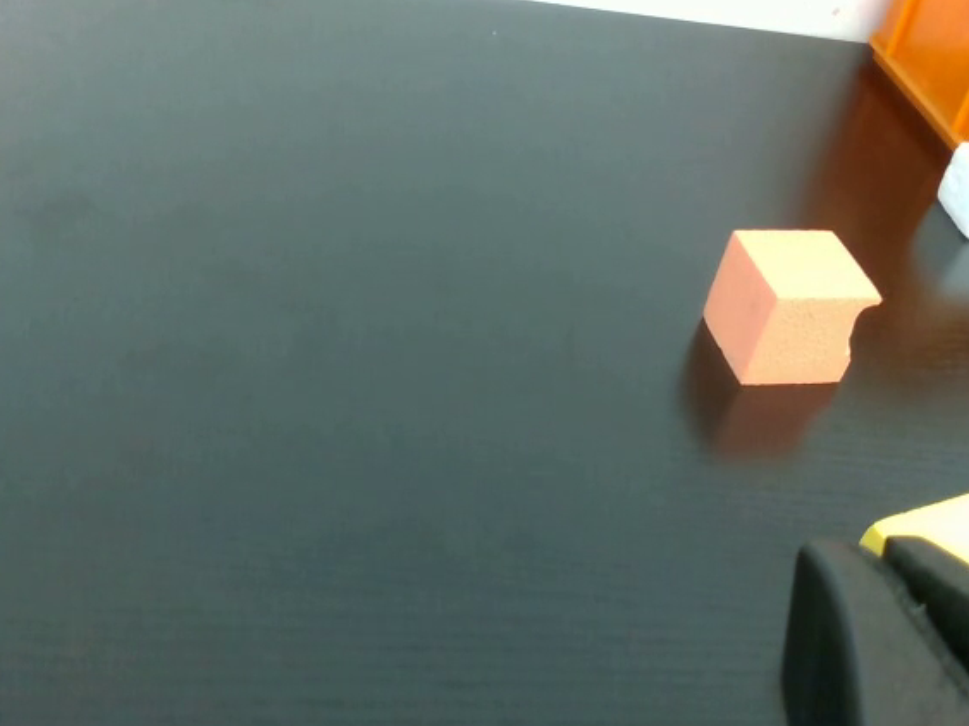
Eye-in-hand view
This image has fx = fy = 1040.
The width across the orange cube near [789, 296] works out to 5.4cm.
